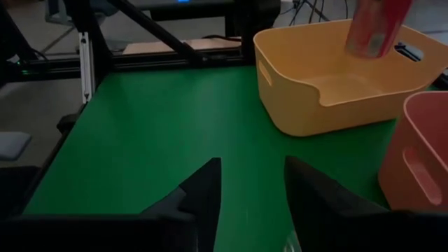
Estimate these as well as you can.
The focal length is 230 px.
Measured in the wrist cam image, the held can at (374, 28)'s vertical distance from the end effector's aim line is 76 mm up.
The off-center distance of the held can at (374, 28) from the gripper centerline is 210 mm to the right.
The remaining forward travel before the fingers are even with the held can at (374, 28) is 271 mm.
